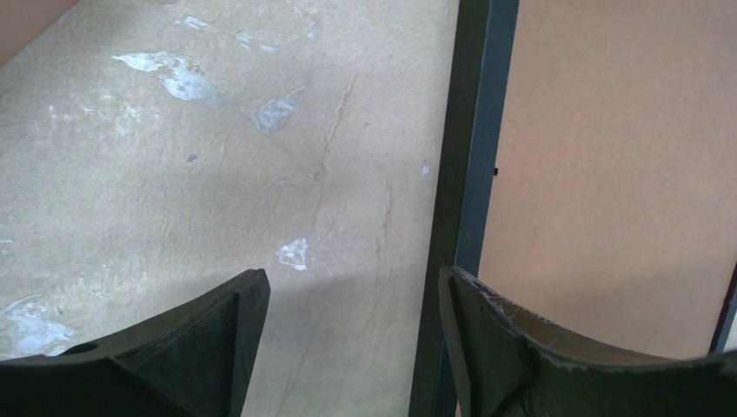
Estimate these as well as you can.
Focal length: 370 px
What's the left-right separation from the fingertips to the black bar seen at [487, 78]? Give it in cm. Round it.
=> For the black bar seen at [487, 78]: 6 cm to the right.
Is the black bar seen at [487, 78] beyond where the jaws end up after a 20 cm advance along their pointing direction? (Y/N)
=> N.
